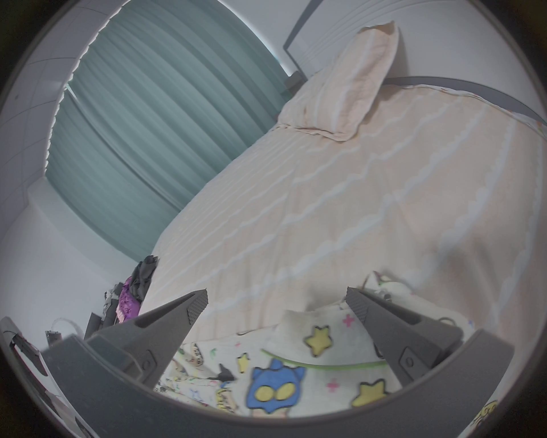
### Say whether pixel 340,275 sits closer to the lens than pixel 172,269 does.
yes

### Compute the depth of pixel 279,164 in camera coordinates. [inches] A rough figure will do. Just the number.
16

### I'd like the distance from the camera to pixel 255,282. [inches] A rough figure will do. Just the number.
8

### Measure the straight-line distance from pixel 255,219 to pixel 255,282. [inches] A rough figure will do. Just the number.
5

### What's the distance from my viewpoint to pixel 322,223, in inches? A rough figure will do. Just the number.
7

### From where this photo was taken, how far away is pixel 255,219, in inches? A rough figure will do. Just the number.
12

